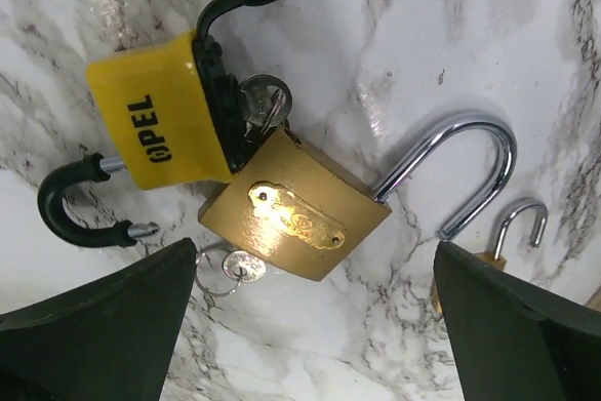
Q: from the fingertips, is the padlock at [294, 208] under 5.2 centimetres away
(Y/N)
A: Y
